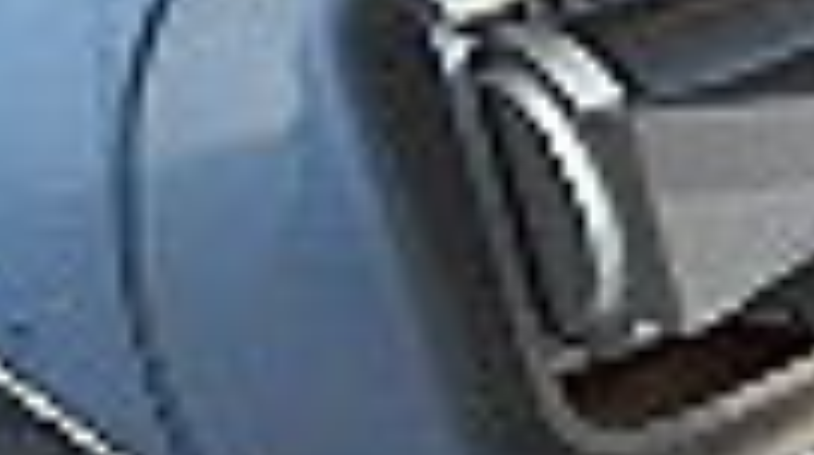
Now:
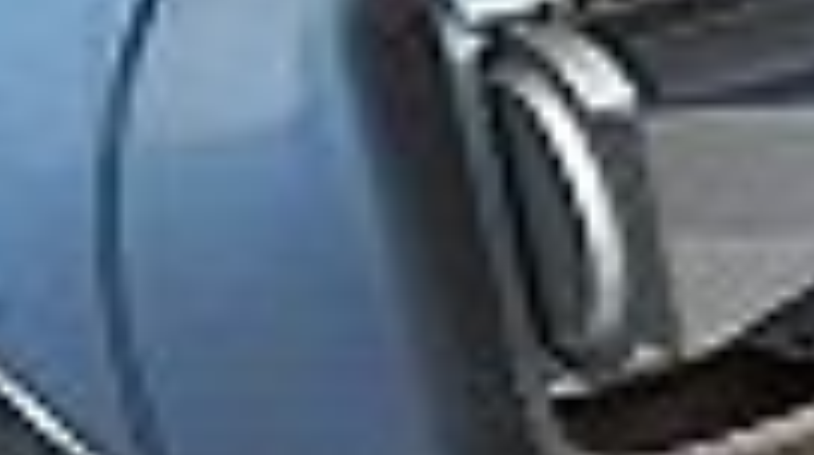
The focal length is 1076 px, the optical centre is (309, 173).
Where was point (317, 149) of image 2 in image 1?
[319, 156]
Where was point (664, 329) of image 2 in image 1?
[661, 307]
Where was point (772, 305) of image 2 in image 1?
[765, 282]
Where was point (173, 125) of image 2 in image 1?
[181, 143]
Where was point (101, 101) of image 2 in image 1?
[111, 126]
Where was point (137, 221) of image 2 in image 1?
[155, 238]
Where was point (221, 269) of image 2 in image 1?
[237, 277]
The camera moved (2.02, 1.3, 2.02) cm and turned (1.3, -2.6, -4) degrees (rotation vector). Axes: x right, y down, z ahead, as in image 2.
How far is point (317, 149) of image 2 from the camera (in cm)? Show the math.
In image 1: (319, 156)
Lens distortion: small
Corrected for the turn = (319, 156) rotated by (-1.3, 2.6, 4) degrees = (368, 183)
Parallax in x = 368 - 317 = 51 px
Pixels from centre = 368 - 309 = 59 px
Depth = (focal length * move right - pixels from centre * move ahead) / parallax = (1076 * 2.02 - 59 * 2.02) / 51 = (2173.52 - 119.18) / 51 = 2054.34 / 51 = 40.3 cm
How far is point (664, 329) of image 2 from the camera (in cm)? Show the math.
In image 1: (661, 307)
Lens distortion: small
Corrected for the turn = (661, 307) rotated by (-1.3, 2.6, 4) degrees = (706, 361)
Parallax in x = 706 - 664 = 42 px
Pixels from centre = 706 - 309 = 397 px
Depth = (focal length * move right - pixels from centre * move ahead) / parallax = (1076 * 2.02 - 397 * 2.02) / 42 = (2173.52 - 801.94) / 42 = 1371.58 / 42 = 32.7 cm
